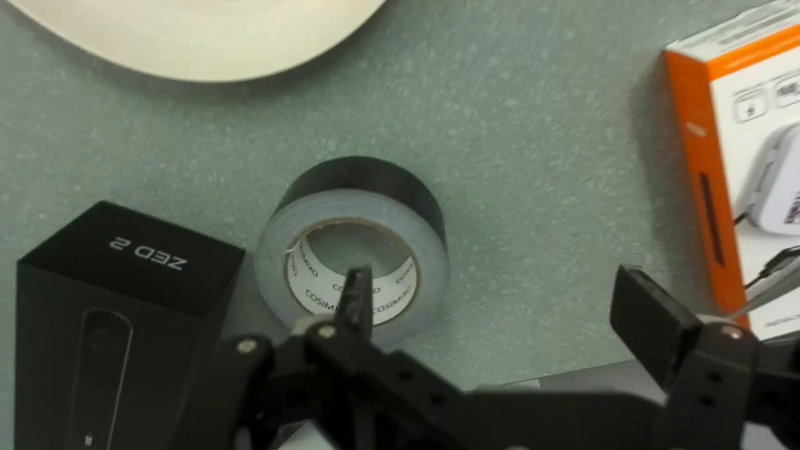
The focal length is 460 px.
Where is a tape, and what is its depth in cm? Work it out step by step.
Pixel: (357, 195)
Endpoints: (263, 230), (449, 265)
Size in the image = √((449 - 263)² + (265 - 230)²) = 189 px
Physical size ≈ 10.6 cm
Distance = focal length × physical size / size in the image = 460 × 10.6 / 189 = 25.8 cm
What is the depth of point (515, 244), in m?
0.316
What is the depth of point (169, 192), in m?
0.303
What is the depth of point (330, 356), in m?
0.106
